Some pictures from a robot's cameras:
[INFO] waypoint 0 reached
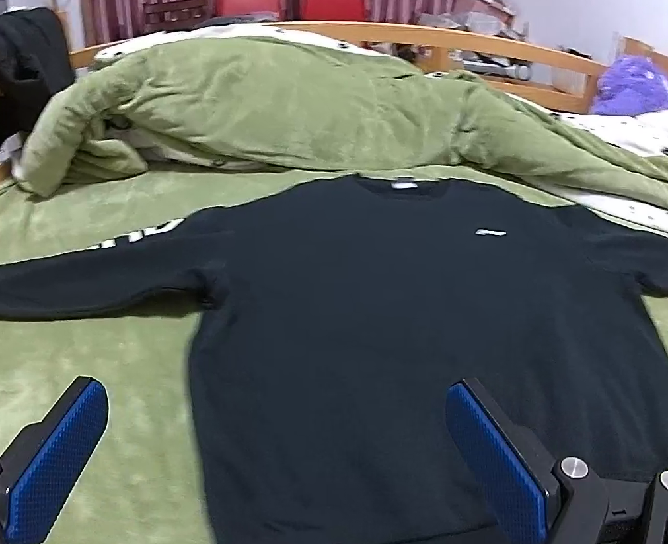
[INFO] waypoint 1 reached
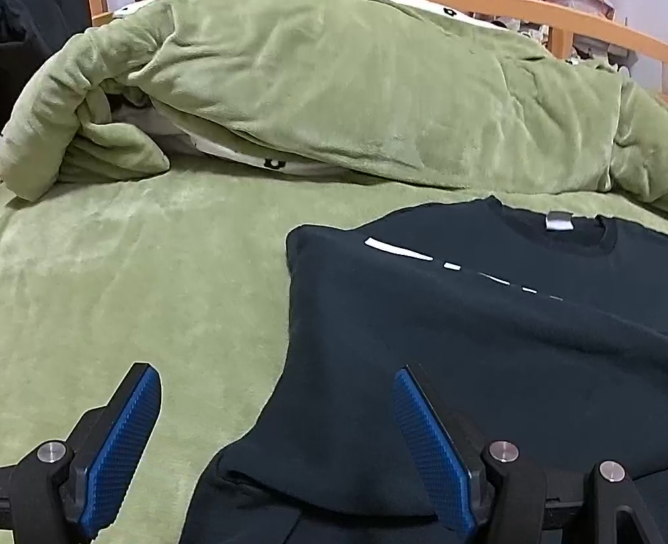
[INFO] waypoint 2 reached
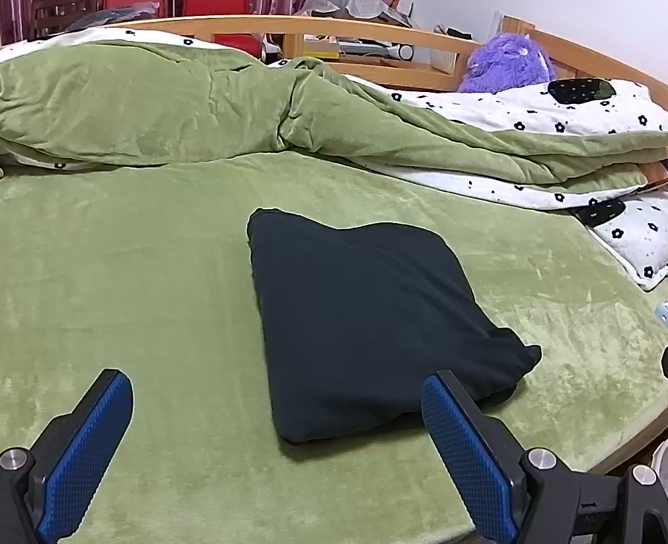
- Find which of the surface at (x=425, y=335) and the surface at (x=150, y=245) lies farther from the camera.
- The surface at (x=150, y=245).
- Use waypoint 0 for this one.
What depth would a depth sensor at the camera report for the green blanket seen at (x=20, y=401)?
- Around 30.3 cm.
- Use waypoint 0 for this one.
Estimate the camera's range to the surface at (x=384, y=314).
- Around 43.6 cm.
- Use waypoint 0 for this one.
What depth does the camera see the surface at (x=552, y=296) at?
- Around 47.1 cm.
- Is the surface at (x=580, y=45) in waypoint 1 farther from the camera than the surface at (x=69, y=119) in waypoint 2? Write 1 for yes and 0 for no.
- 1
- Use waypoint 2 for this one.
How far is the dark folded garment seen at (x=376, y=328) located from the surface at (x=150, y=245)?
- Around 35.4 cm.
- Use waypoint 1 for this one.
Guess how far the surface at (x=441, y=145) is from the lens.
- Around 47.4 cm.
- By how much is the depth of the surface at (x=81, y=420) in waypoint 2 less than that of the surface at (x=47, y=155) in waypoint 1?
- 35.3 cm.
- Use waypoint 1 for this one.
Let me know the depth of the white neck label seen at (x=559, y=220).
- Around 40.8 cm.
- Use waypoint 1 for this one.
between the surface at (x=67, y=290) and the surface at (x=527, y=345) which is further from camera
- The surface at (x=67, y=290).
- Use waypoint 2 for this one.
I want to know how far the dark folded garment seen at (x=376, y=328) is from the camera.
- Around 41.3 cm.
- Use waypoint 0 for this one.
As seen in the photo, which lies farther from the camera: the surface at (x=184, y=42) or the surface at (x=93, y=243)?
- The surface at (x=184, y=42).
